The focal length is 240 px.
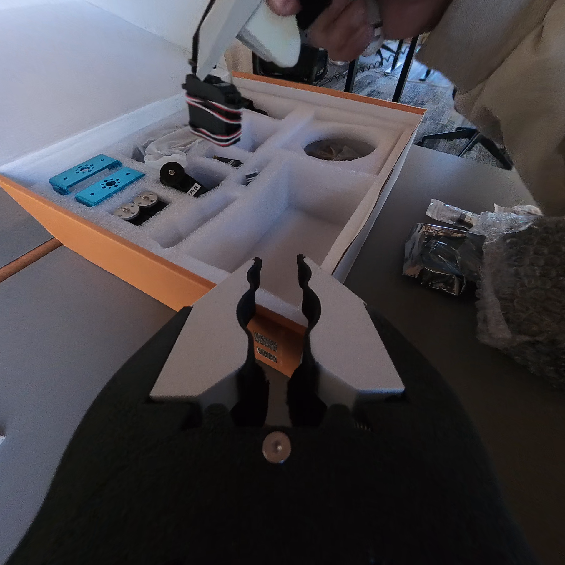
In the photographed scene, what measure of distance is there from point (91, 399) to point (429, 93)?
3831 mm

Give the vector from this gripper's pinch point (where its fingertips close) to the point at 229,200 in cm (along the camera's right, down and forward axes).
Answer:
(-4.9, -6.1, 6.5)

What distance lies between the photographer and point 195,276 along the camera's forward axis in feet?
0.452

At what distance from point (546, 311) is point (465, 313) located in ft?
0.185

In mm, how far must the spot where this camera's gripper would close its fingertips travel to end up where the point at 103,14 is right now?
539

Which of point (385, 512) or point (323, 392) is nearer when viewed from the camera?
point (385, 512)

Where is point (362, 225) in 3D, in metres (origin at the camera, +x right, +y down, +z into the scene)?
(0.058, -0.041, 0.172)

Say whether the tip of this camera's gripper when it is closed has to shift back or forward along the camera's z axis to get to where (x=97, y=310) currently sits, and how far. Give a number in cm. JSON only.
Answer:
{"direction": "forward", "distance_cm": 6.5}

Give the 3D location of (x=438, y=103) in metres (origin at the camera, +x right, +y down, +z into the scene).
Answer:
(1.658, -1.905, 2.522)

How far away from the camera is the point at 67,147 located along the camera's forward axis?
0.748 feet

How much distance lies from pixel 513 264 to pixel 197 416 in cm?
24.8

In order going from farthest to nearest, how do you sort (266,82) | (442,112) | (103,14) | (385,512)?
(442,112) > (103,14) > (266,82) > (385,512)

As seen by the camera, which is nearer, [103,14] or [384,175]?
[384,175]

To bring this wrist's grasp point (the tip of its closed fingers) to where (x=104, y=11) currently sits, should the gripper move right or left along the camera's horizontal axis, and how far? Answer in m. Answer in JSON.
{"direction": "left", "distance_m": 0.284}

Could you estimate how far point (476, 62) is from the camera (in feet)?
0.568

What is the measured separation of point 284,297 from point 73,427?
0.181 metres

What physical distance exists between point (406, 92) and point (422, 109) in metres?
3.362

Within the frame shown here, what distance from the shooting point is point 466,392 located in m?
0.183

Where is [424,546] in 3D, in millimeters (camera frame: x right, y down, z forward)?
(23, 42, 38)

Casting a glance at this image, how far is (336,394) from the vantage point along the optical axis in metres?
0.068

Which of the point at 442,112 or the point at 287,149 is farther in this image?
the point at 442,112

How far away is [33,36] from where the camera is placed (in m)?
0.305

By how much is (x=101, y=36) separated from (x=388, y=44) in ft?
15.572

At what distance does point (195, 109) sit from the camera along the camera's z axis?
0.193 metres

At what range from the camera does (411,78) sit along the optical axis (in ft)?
9.795

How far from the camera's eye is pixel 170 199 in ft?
0.680

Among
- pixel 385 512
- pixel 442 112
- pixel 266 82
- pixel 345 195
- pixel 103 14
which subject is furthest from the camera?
pixel 442 112
